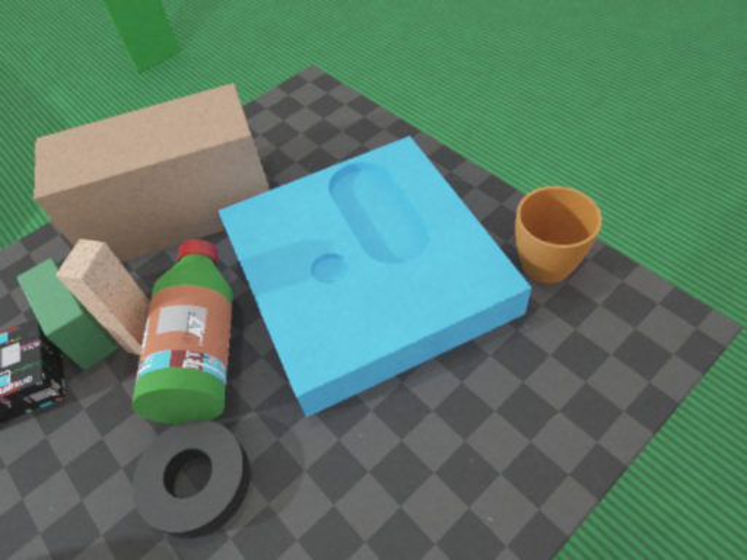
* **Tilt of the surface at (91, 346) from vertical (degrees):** 0 degrees
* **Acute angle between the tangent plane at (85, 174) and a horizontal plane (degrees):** 1 degree
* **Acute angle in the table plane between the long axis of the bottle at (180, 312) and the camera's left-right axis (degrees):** 85 degrees
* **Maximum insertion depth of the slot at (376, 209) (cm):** 1.0cm
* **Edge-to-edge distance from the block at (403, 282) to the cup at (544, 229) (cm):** 1.4cm
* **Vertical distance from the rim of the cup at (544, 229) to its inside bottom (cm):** 5.1cm
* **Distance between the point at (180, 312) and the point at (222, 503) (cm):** 12.8cm
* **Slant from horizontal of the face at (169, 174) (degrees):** 90 degrees
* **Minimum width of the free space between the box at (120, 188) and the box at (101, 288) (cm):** 7.0cm
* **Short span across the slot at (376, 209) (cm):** 5.5cm
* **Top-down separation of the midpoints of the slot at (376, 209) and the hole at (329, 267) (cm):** 6.7cm
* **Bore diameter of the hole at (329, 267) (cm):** 2.9cm
